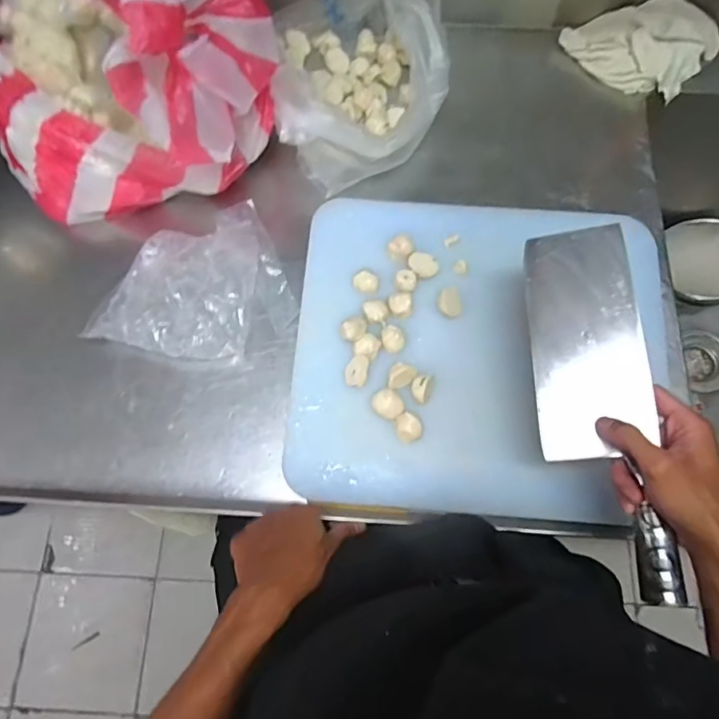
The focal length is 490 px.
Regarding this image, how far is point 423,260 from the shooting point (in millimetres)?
537

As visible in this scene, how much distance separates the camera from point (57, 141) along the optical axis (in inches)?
20.35

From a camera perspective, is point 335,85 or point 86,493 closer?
point 86,493

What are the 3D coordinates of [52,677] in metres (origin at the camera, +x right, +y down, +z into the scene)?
(-0.771, 0.800, 1.230)

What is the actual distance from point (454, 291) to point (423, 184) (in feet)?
0.674

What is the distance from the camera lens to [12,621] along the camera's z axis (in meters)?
1.228

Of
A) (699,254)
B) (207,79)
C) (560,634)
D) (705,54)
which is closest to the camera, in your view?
(560,634)

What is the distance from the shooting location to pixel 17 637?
122.5 cm

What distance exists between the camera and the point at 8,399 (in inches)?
22.32

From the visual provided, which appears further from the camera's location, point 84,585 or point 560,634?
point 84,585

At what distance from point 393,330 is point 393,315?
23 mm

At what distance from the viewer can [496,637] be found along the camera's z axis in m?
0.241

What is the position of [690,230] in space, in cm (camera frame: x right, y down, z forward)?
(59.5, -23.2, 87.9)

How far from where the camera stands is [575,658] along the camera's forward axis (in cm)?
21.3

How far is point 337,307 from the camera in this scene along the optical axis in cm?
54.2

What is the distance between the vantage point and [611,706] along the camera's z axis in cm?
19.1

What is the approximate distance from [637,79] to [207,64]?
0.547m

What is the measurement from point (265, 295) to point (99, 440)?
9.38 inches

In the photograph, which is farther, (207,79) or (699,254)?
(699,254)

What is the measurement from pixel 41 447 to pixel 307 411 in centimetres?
29.4

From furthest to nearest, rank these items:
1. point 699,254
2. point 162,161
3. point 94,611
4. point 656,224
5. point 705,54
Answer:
1. point 94,611
2. point 699,254
3. point 705,54
4. point 656,224
5. point 162,161

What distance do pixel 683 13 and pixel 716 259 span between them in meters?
0.432

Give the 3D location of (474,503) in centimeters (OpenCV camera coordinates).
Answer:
(11.6, 14.6, 49.7)
